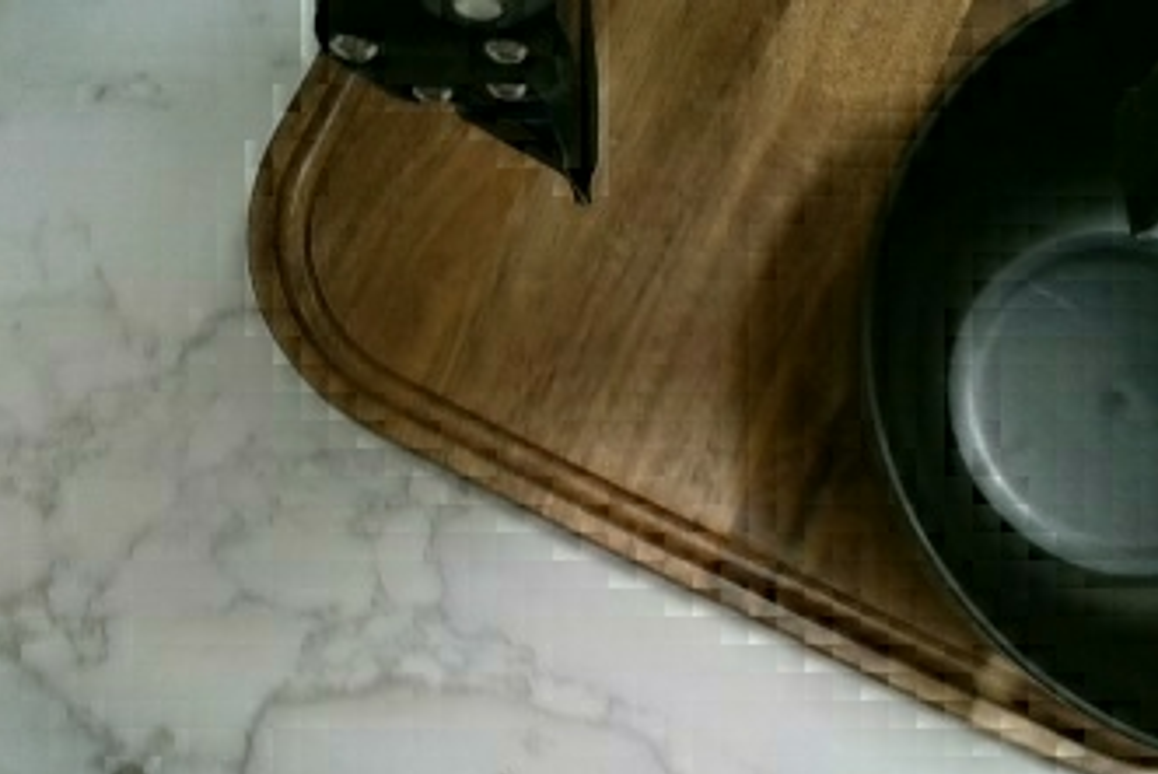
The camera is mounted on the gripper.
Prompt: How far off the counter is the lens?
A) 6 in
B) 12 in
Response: B

